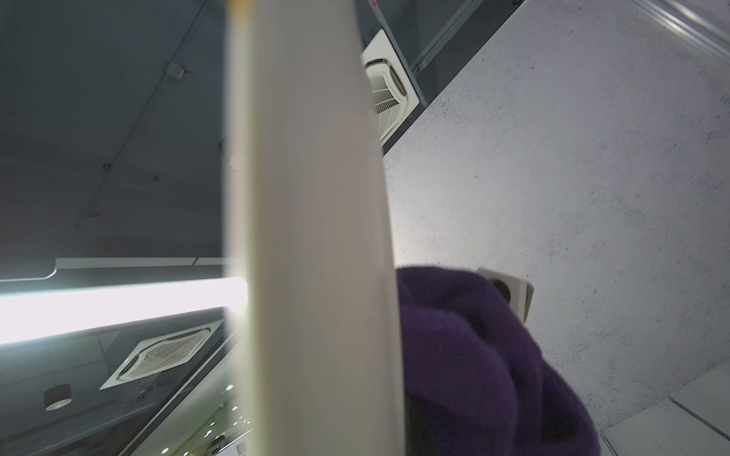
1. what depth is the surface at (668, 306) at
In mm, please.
439 millimetres or so.
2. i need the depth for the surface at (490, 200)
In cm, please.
About 64.9 centimetres from the camera.
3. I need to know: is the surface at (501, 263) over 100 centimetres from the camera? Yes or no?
no
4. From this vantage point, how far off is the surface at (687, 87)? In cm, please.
The depth is 43.5 centimetres.
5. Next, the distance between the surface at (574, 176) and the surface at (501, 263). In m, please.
It comes to 0.199 metres.
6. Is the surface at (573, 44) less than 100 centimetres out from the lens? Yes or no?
yes
